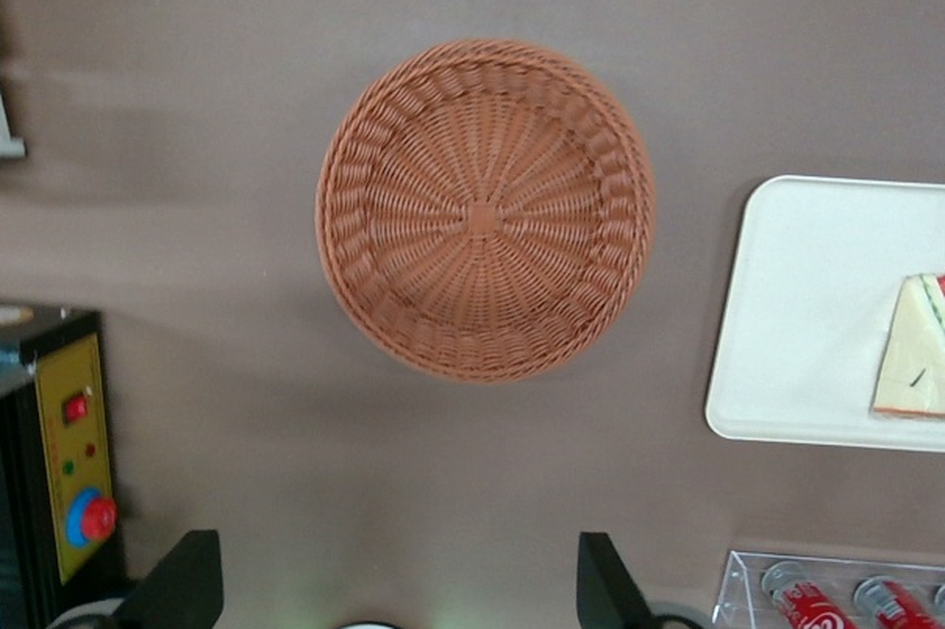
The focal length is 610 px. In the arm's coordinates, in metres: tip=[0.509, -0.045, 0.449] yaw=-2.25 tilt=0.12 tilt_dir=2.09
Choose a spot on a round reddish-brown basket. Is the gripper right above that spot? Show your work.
Round reddish-brown basket: pixel (483, 206)
Going straight down, the gripper lands at: (453, 277)
Offset right in the picture ≈ 0.028 m
Offset up in the picture ≈ 0.067 m
Picture right, in the arm's axes = (cos(yaw), sin(yaw)) = (cos(-2.25), sin(-2.25)) = (-0.628, -0.778)
Picture up, in the arm's axes = (-sin(yaw), cos(yaw)) = (0.778, -0.628)
Move = offset right × picture right + offset up × picture up = 0.028 × (-0.628, -0.778) + 0.067 × (0.778, -0.628) = (0.035, -0.064) m
New position = tip + move = (0.509, -0.045) + (0.035, -0.064) = (0.544, -0.109) m
Length of the move = √(0.035² + (-0.064)²) = 0.073 m
Lined up (within 0.02 m)? 0.073 ≥ 0.02, so no
